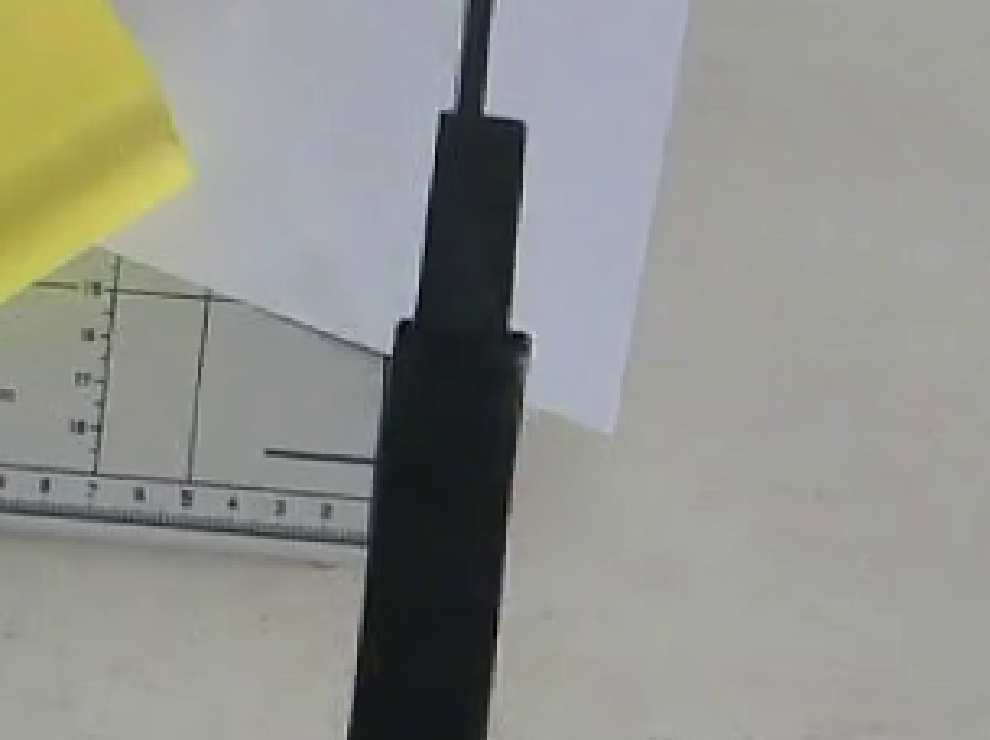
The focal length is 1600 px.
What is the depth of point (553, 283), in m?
0.374
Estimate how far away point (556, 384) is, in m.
0.372
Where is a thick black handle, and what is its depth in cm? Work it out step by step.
Pixel: (456, 384)
Endpoints: (356, 693), (489, 708)
Apparent size = sqrt((489 - 356)^2 + (708 - 693)^2) = 134 px
Actual size ≈ 1.7 cm
Distance = focal length * actual size / apparent size = 1600 * 1.7 / 134 = 20.3 cm
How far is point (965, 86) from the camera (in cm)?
37.1
